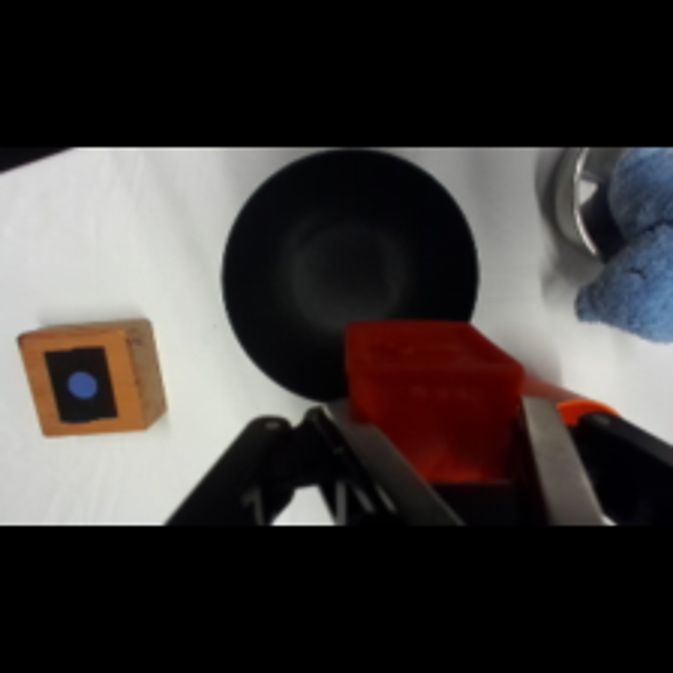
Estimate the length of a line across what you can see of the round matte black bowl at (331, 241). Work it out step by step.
Actual size ≈ 17.2 cm
Edge pixels: (234, 332), (448, 199)
Size in the image = sqrt((448 - 234)^2 + (332 - 199)^2) = 252 px
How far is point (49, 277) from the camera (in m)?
0.309
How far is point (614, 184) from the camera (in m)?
0.265
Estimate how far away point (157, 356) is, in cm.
32.4
